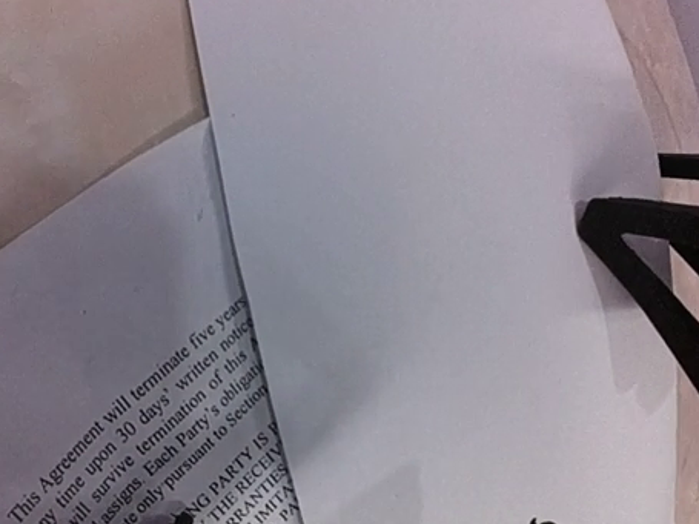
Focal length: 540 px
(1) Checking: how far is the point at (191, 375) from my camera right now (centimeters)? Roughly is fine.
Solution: 10 cm.
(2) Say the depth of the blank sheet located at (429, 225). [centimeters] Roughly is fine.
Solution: 14 cm.
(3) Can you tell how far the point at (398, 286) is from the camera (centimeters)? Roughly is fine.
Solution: 13 cm.
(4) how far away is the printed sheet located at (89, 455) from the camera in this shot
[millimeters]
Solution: 84 mm.
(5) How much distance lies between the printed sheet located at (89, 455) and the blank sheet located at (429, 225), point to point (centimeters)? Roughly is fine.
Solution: 10 cm.
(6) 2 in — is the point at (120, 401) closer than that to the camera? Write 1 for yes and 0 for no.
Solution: 0
